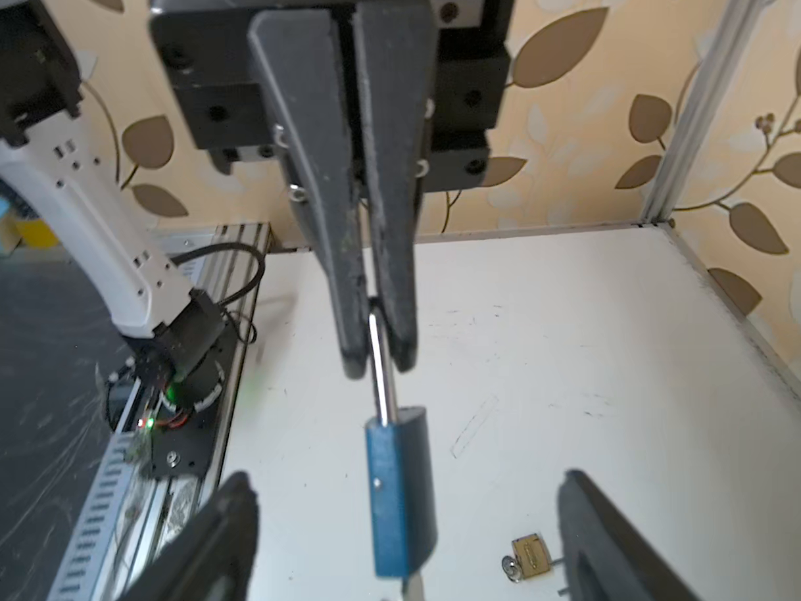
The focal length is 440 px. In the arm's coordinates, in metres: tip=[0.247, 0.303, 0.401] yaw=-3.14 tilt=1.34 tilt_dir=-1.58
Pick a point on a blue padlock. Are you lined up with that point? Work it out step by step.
Blue padlock: pixel (397, 490)
Where the gripper would land if lowered straight down: (404, 497)
Gap right in the picture: about -0.002 m
Gap up in the picture: about -0.005 m
Picture right, in the arm's axes = (cos(yaw), sin(yaw)) = (cos(-3.14), sin(-3.14)) = (-1.000, -0.002)
Picture up, in the arm's axes = (-sin(yaw), cos(yaw)) = (0.002, -1.000)
Move = gap right * picture right + gap up * picture up = -0.002 * (-1.000, -0.002) + (-0.005) * (0.002, -1.000) = (0.002, 0.005) m
Goal = tip + move = (0.247, 0.303) + (0.002, 0.005) = (0.249, 0.308) m
Distance to move = sqrt(0.002^2 + 0.005^2) = 0.005 m
Lined up (within 0.02 m)? 0.005 < 0.02, so yes
